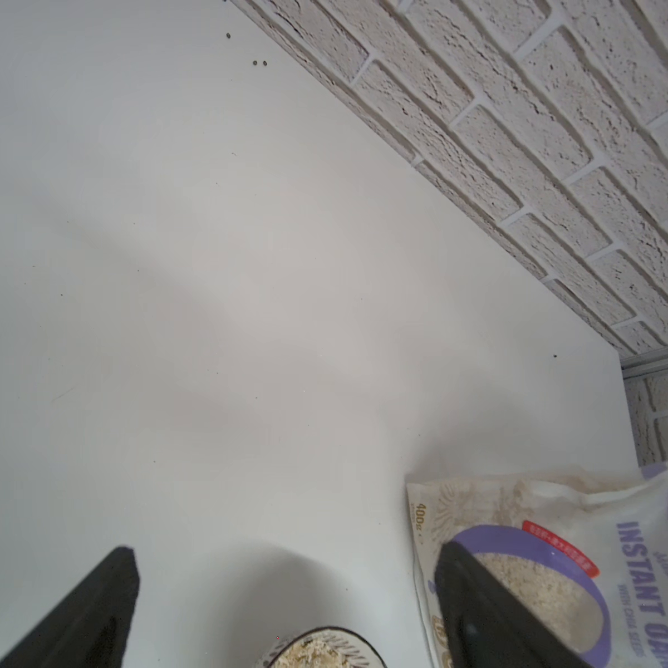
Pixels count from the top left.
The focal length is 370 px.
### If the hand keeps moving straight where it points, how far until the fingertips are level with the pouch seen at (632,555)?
Looks like 8.4 cm.

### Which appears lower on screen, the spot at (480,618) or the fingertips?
In the image, the spot at (480,618) appears lower than the fingertips.

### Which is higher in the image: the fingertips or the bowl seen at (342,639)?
In the image, the fingertips appear higher than the bowl seen at (342,639).

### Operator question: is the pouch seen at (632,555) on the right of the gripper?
Yes.

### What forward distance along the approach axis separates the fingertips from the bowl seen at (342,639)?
Around 6.3 cm forward.

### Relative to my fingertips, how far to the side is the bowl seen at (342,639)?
3.1 cm right.

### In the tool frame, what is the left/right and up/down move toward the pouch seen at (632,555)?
Go 20.5 cm right and 12.1 cm down.

